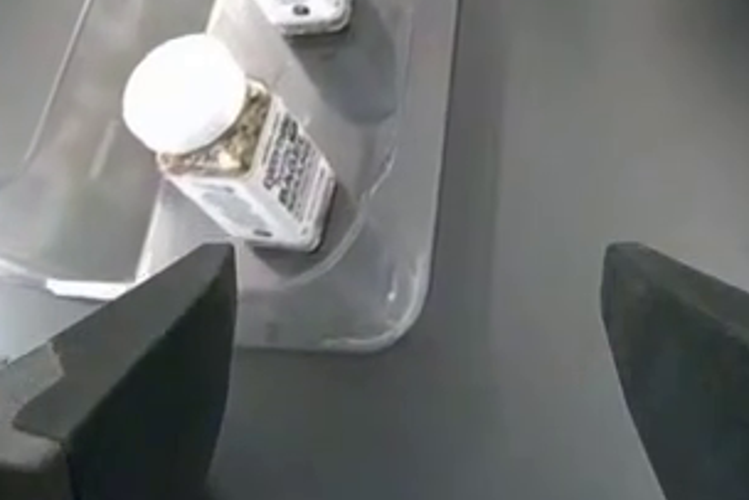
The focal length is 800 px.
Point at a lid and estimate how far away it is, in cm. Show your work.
Pixel: (186, 89)
Edges: (139, 139), (228, 50)
Size in the image = √((228 - 139)² + (139 - 50)²) = 126 px
True size ≈ 4.6 cm
Depth = focal length · true size / size in the image = 800 · 4.6 / 126 = 29.2 cm
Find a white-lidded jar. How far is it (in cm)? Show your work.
Pixel: (240, 161)
Edges: (189, 195), (279, 101)
Size in the image = √((279 - 189)² + (195 - 101)²) = 130 px
True size ≈ 5.2 cm
Depth = focal length · true size / size in the image = 800 · 5.2 / 130 = 32.0 cm
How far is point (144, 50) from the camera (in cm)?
41.5
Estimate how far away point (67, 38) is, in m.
0.51
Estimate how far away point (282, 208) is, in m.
0.33
